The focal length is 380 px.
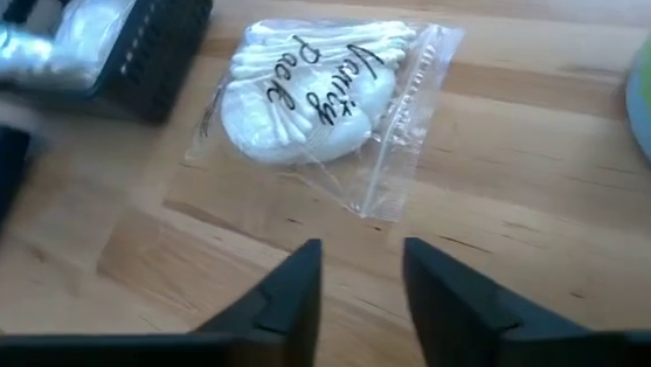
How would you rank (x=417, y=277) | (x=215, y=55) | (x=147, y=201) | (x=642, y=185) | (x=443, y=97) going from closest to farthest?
1. (x=417, y=277)
2. (x=642, y=185)
3. (x=443, y=97)
4. (x=147, y=201)
5. (x=215, y=55)

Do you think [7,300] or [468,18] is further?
[7,300]

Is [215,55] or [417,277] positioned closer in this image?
[417,277]

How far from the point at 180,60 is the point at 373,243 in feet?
0.48

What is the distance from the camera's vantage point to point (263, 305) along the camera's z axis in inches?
2.61

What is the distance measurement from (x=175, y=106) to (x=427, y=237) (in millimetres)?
155

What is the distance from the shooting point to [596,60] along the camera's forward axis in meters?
0.15

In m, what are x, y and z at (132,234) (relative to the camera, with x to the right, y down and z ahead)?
(-0.097, 0.026, 0.192)

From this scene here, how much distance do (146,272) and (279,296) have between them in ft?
0.45

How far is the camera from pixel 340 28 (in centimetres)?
16.8

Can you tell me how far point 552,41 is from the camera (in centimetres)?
15.8

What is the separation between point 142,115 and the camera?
196 mm

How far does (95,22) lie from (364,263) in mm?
207

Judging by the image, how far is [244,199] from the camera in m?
0.18

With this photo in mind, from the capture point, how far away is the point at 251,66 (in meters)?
0.17

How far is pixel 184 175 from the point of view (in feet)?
0.64

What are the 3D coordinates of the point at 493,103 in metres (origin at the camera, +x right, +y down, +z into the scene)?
(0.070, -0.033, 0.157)

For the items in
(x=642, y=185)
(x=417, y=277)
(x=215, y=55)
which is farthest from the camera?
(x=215, y=55)

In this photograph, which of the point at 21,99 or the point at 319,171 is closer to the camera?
the point at 319,171

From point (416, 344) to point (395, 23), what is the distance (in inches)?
5.32

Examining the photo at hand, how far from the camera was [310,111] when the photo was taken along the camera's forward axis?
15.4cm

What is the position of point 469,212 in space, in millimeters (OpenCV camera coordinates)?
(55, 11, 144)

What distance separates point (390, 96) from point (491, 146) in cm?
4.7
